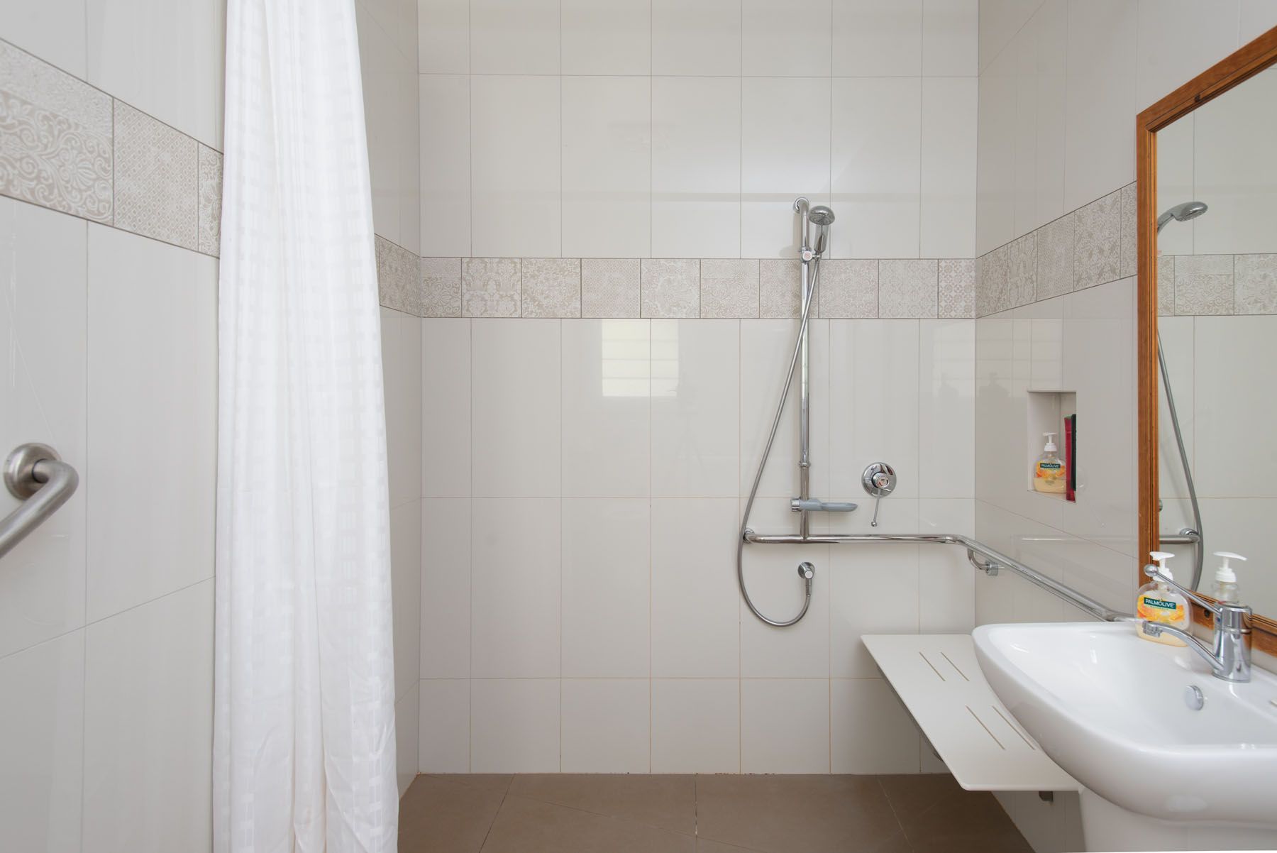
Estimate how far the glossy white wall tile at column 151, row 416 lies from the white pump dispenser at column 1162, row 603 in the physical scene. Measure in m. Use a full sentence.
The glossy white wall tile at column 151, row 416 lies at a distance from the white pump dispenser at column 1162, row 603 of about 1.842 m.
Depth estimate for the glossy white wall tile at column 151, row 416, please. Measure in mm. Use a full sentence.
Seen from the camera, the glossy white wall tile at column 151, row 416 lies at a depth of 1213 mm.
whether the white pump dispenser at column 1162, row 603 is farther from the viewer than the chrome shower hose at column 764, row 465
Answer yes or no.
No.
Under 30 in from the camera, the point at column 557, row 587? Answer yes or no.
No.
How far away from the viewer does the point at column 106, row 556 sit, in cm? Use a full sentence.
The camera sees the point at column 106, row 556 at a depth of 114.4 cm.
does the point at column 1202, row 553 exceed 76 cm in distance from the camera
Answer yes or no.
Yes.
